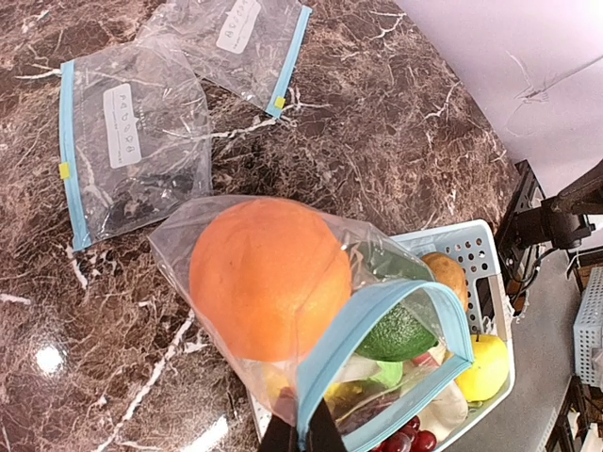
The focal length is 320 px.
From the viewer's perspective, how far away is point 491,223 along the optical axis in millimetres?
464

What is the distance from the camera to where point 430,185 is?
0.415 meters

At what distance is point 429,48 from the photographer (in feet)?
1.706

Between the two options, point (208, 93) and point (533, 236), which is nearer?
point (208, 93)

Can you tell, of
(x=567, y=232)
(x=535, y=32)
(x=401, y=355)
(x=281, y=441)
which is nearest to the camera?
(x=281, y=441)

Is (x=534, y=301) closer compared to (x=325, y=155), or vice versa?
(x=325, y=155)

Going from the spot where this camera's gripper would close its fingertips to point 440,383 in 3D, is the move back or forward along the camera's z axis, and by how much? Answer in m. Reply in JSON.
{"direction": "forward", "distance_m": 0.047}

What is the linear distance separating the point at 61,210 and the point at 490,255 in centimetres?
43.0

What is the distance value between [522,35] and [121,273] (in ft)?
2.450

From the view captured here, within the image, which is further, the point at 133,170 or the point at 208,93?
the point at 208,93

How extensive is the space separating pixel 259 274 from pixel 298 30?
15.34 inches

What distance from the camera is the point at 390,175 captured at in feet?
1.268

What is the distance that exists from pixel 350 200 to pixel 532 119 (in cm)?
52.1

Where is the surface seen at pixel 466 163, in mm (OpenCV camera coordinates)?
(283, -104, 469)

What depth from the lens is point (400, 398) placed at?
0.448 ft

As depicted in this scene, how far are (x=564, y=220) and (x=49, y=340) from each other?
25.35 inches

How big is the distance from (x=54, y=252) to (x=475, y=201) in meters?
0.547

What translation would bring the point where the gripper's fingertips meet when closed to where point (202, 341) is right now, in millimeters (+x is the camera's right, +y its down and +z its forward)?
(-80, 43, 164)

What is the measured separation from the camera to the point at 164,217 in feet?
0.863

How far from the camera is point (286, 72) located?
350 millimetres

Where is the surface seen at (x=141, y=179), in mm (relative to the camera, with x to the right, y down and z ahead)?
(-134, -42, 262)

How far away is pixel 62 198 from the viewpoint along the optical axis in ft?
0.758

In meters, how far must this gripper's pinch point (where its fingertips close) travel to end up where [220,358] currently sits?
0.189

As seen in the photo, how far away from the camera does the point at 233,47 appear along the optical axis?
0.328 m

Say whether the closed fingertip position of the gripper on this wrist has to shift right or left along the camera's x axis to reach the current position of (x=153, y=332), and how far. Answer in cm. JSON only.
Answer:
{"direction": "left", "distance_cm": 11.9}

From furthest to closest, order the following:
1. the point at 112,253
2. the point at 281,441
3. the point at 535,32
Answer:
the point at 535,32 > the point at 112,253 > the point at 281,441

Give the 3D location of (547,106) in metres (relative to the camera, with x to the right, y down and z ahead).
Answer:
(0.524, -0.248, 0.489)
